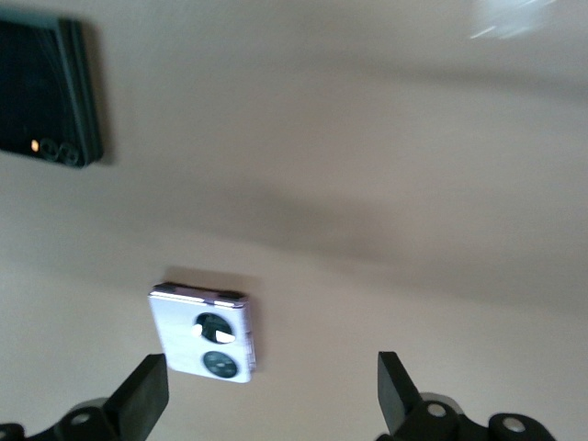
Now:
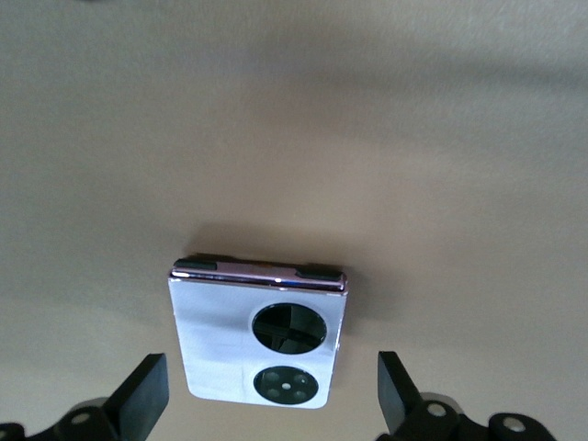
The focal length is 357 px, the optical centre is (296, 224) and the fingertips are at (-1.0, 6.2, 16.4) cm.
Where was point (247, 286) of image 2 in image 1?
[190, 302]
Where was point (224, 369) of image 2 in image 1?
[185, 351]
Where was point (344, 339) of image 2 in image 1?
[257, 334]
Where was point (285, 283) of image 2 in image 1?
[210, 302]
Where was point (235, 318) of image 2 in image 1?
[185, 320]
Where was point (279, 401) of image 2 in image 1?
[219, 375]
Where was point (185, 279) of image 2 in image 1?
[157, 297]
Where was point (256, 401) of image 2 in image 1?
[206, 374]
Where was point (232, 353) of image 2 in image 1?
[187, 341]
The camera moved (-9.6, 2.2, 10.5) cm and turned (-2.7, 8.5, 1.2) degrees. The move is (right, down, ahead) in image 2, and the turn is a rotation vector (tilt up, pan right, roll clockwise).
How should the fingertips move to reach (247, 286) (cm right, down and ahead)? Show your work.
In image 1: (190, 302)
Lens distortion: small
With the camera's turn undone = (190, 302) rotated by (2.7, -8.5, -1.2) degrees = (132, 291)
Disparity in x = 132 - 247 = -115 px
Pixels from centre = 132 - 296 = -164 px
Depth = (focal length · move right - pixels from centre · move ahead) / disparity = (357 · (-9.6) - (-164) · 10.5) / (-115) = (-3427.2 - (-1722)) / (-115) = -1705.2 / (-115) = 14.8 cm
Right of the camera = (x - centre x) · depth / focal length = (247 - 296) · 14.8 / 357 = -2.0 cm
Down from the camera = (y - centre y) · depth / focal length = (286 - 224) · 14.8 / 357 = 2.6 cm
Offset = (right, down, depth) - fingertips = (-2.0, 2.6, 14.8) - (-1.0, 6.2, 16.4) = (-1.0, -3.6, -1.6) cm
Between the fingers? no
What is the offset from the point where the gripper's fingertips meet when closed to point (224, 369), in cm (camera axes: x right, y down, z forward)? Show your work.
In image 1: (185, 351)
Lens distortion: small
With the camera's turn undone = (185, 351) rotated by (2.7, -8.5, -1.2) degrees = (129, 342)
Disparity in x = 129 - 224 = -95 px
Pixels from centre = 129 - 296 = -167 px
Depth = (focal length · move right - pixels from centre · move ahead) / disparity = (357 · (-9.6) - (-167) · 10.5) / (-95) = (-3427.2 - (-1753.5)) / (-95) = -1673.7 / (-95) = 17.6 cm
Right of the camera = (x - centre x) · depth / focal length = (224 - 296) · 17.6 / 357 = -3.5 cm
Down from the camera = (y - centre y) · depth / focal length = (369 - 224) · 17.6 / 357 = 7.1 cm
Offset = (right, down, depth) - fingertips = (-3.5, 7.1, 17.6) - (-1.0, 6.2, 16.4) = (-2.5, 0.9, 1.2) cm
Between the fingers? maybe
